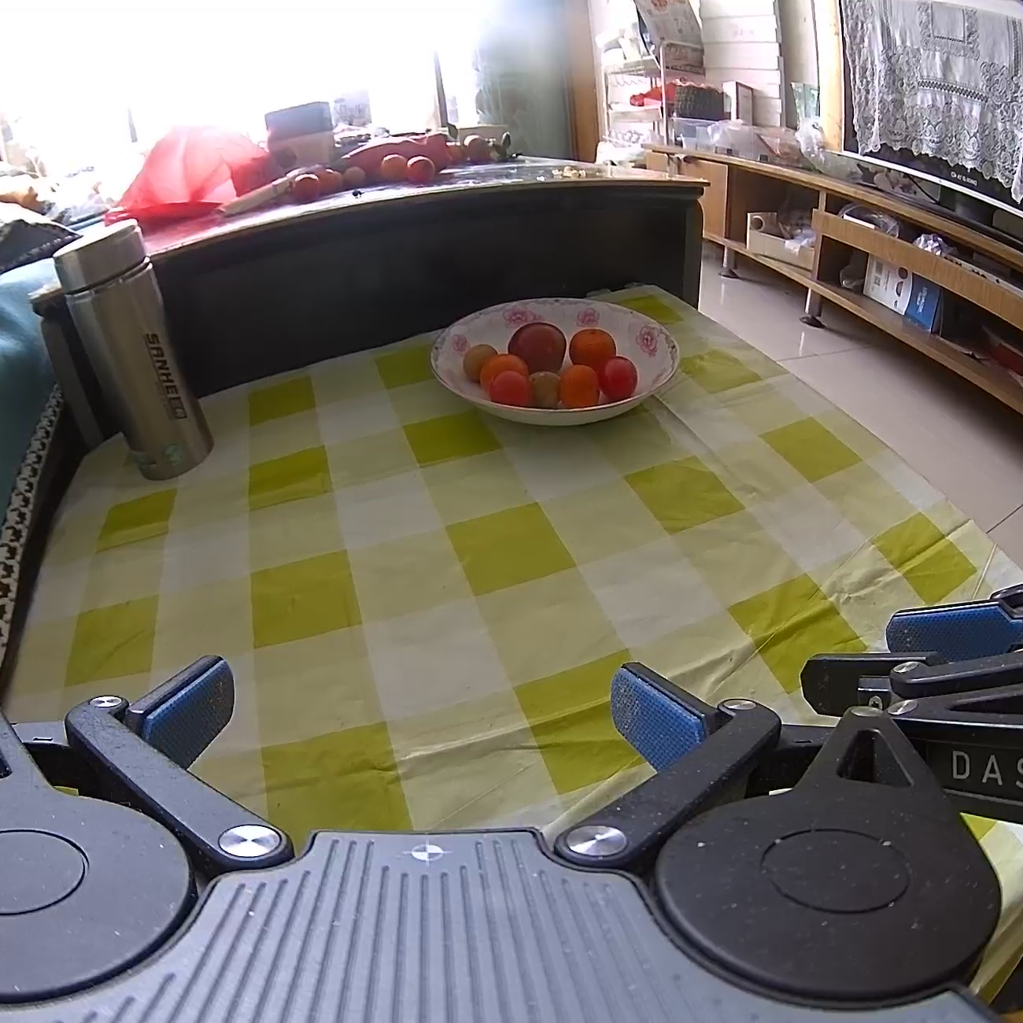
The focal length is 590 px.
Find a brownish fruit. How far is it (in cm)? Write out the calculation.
Pixel: (539, 342)
Edge pixels: (507, 347), (566, 347)
Apparent size = 566 - 507 = 59 px
Physical size: about 4.3 cm
Depth = focal length * physical size / apparent size = 590 * 4.3 / 59 = 43.0 cm
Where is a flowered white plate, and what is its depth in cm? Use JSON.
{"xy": [644, 342], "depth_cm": 42.5}
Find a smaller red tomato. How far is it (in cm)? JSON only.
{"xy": [618, 382], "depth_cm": 37.9}
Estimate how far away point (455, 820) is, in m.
0.207
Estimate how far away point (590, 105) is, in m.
2.287
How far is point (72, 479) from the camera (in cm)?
45.2
